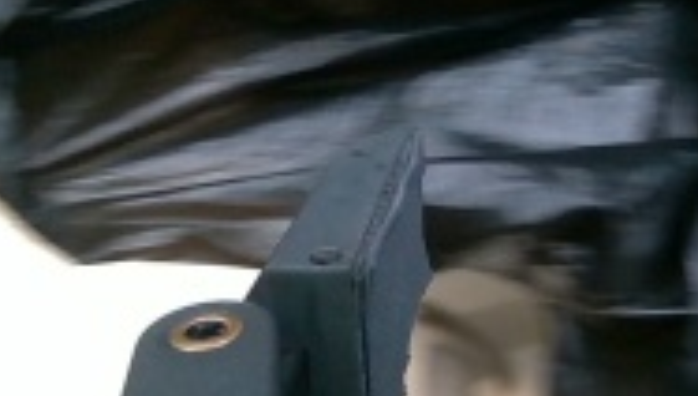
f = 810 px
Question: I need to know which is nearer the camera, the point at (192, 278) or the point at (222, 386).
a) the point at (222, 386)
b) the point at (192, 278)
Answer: a

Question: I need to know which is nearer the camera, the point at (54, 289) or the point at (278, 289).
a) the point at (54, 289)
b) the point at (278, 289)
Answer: b

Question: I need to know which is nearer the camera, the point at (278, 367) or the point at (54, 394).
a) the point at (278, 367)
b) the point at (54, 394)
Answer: a

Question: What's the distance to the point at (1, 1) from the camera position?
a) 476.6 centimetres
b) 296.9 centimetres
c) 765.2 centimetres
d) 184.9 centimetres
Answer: d

